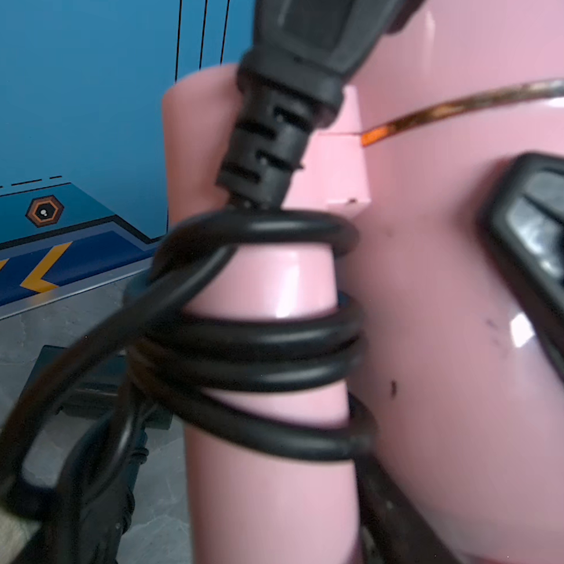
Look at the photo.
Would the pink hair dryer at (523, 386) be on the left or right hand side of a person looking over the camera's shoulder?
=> right
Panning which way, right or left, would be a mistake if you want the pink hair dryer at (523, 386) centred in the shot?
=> left
